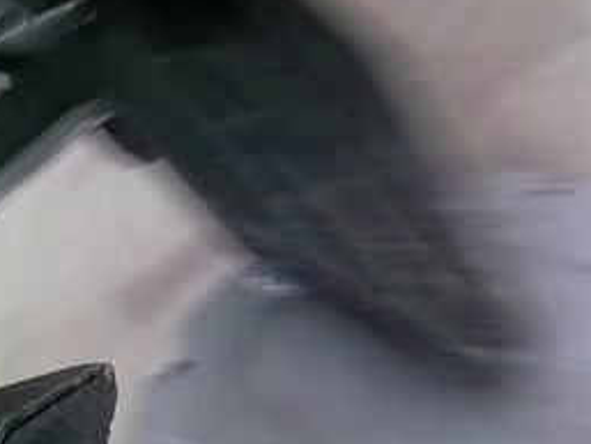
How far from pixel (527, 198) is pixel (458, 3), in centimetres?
Roughly 9.2 cm.

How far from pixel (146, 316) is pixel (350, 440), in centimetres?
Roughly 7.6 cm.

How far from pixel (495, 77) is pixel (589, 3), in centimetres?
Roughly 2.8 cm.

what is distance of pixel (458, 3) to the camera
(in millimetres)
Roughly 212 mm.

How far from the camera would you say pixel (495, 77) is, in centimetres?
Roughly 19.2 cm.

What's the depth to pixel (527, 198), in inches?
Roughly 5.2 in.

